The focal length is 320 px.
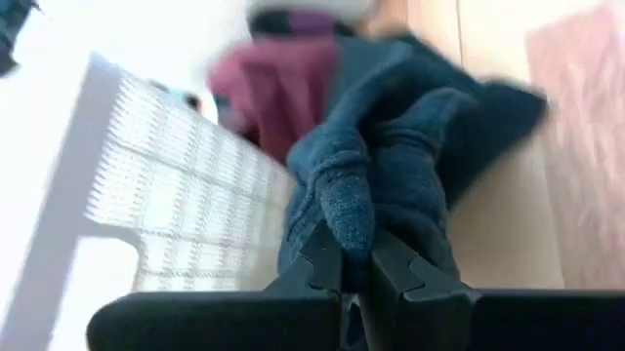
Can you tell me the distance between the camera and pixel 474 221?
0.216 m

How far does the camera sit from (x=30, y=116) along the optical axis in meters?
0.157

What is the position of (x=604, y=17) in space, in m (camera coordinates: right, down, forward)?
(0.181, -0.101, 0.196)

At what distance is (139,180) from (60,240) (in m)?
0.048

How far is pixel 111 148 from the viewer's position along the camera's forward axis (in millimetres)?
173

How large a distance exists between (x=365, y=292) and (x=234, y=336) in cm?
4.7

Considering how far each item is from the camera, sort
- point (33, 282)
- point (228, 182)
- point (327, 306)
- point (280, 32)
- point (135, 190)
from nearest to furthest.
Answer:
1. point (327, 306)
2. point (33, 282)
3. point (135, 190)
4. point (228, 182)
5. point (280, 32)

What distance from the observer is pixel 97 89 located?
0.549 ft

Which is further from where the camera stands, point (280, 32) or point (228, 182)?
point (280, 32)

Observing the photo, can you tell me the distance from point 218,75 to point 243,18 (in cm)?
9.0

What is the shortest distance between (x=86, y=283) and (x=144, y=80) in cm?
11.9

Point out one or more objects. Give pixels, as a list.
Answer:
- dark cloth [392,167]

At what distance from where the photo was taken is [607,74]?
0.615 feet

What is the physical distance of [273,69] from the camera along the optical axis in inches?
10.65

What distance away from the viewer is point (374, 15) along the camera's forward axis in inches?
12.91

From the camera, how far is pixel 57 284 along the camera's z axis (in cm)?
15.4

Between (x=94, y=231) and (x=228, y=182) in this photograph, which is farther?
(x=228, y=182)

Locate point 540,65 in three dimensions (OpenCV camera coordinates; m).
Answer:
(0.153, -0.077, 0.213)
